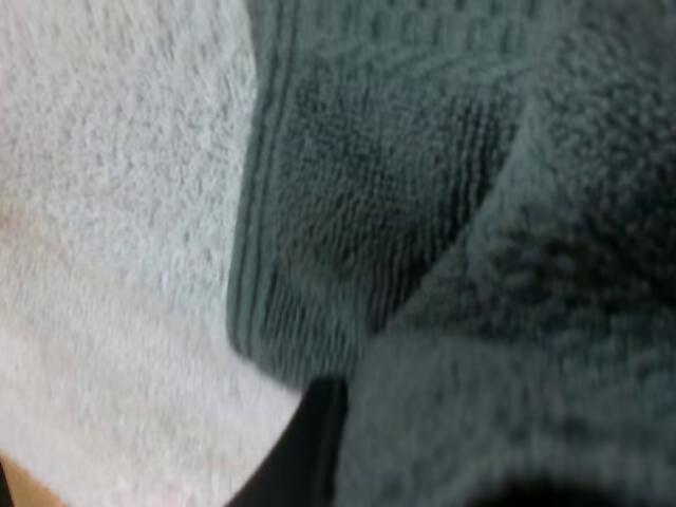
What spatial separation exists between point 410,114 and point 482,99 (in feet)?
0.044

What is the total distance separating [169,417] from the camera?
0.220 m

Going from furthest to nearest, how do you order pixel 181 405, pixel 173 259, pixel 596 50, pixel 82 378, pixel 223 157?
pixel 82 378, pixel 181 405, pixel 173 259, pixel 223 157, pixel 596 50

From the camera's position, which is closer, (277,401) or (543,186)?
(543,186)

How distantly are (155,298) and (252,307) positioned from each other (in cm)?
5.6

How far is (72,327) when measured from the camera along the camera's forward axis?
0.775 feet

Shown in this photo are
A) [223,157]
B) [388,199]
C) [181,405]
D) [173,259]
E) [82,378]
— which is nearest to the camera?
[388,199]

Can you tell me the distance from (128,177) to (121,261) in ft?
0.101

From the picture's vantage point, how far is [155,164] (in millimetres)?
173

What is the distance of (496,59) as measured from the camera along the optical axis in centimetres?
10.5

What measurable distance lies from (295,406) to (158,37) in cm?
9.5

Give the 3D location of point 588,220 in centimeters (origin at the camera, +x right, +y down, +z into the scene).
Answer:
(3.7, -0.7, 9.7)

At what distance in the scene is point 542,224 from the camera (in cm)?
10.0

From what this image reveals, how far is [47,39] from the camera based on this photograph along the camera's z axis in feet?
0.590

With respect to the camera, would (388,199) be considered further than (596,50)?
Yes

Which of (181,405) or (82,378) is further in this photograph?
(82,378)

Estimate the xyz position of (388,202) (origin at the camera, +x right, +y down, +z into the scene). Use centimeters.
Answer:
(0.8, -1.2, 12.3)

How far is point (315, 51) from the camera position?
12.0 centimetres

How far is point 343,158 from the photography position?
0.411 feet

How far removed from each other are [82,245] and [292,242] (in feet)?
0.341

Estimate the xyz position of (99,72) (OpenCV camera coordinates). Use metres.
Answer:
(-0.065, -0.051, 0.172)

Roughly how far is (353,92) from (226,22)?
0.129 feet

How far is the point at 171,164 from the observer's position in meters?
0.169
